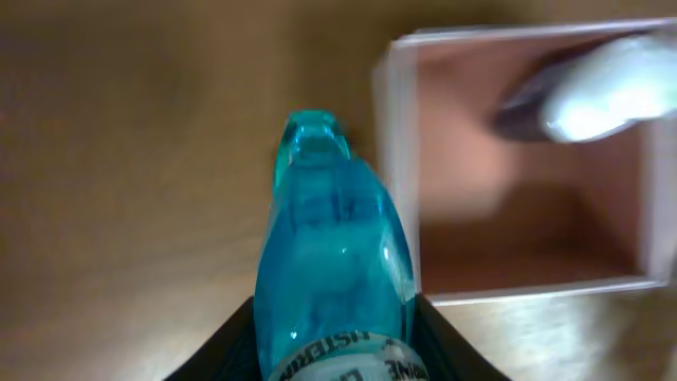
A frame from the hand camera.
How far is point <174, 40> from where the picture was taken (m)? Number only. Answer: 0.307
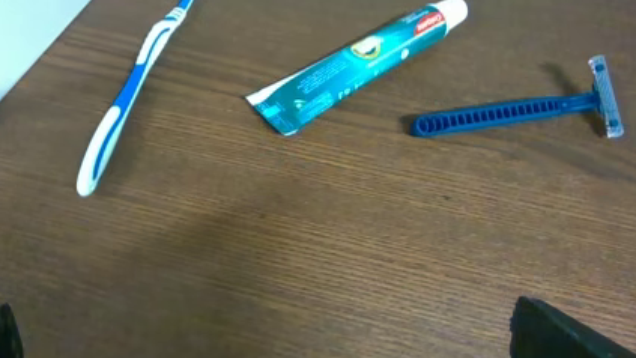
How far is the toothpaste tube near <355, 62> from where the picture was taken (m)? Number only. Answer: 0.265
